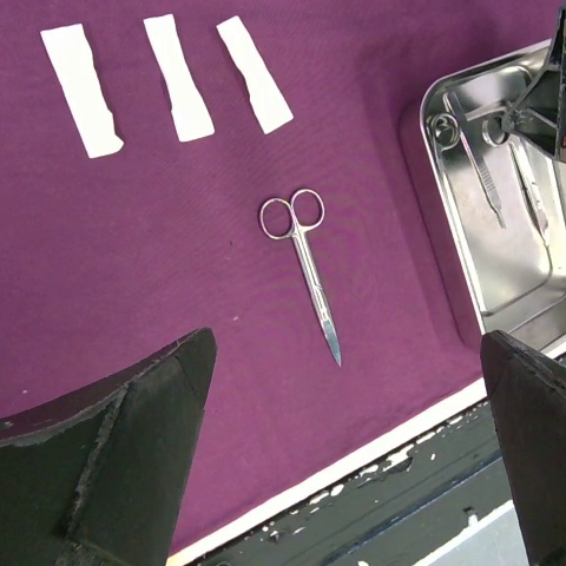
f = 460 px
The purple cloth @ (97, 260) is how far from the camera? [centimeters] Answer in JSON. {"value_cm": 28.7}
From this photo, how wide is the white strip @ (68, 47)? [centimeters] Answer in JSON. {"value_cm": 2.0}
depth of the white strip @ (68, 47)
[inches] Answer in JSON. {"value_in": 10.3}
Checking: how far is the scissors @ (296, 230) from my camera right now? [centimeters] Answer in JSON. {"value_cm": 33.5}
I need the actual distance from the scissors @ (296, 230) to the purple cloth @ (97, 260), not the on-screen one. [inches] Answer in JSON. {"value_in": 5.2}
